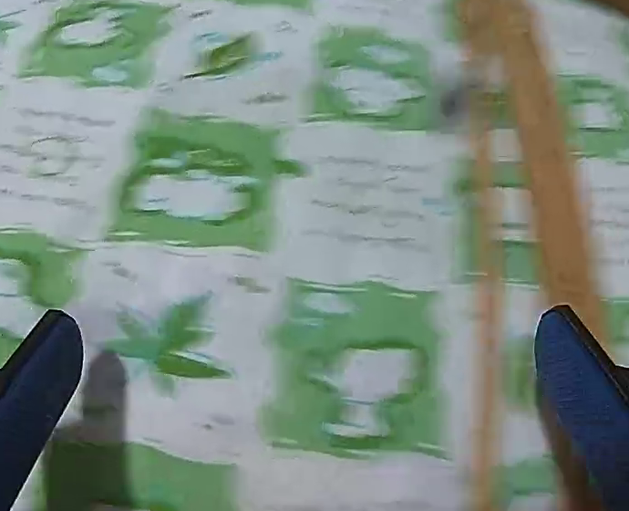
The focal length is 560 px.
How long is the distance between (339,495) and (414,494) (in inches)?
0.69

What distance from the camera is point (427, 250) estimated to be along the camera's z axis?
5.94 inches

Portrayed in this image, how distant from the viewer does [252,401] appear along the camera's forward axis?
12.5 cm

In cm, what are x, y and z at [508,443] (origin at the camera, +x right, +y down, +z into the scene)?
(4.8, 4.9, 13.0)

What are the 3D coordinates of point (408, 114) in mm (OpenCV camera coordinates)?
(30, -44, 172)

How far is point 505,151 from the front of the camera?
17.3cm

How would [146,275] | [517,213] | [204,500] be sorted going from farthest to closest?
[517,213] → [146,275] → [204,500]

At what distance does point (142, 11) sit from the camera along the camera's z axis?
17.2 centimetres

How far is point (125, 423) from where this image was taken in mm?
117

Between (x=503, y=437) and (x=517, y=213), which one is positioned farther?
(x=517, y=213)

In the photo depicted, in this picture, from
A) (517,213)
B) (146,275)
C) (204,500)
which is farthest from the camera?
(517,213)

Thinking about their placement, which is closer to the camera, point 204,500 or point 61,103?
point 204,500

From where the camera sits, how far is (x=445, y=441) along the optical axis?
0.421 feet

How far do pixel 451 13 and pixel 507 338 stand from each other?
0.427ft

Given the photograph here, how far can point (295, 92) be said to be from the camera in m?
0.167

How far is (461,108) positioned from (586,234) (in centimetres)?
5.9

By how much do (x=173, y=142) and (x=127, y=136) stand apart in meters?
0.014

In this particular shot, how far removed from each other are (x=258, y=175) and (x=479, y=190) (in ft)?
0.218

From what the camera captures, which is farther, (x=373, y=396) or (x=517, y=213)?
(x=517, y=213)

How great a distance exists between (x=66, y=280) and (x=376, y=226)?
82 millimetres

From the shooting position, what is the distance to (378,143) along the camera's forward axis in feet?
0.538

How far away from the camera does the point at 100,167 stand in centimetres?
14.4

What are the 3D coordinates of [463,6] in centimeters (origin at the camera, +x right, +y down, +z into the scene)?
(6.1, -9.9, 20.5)
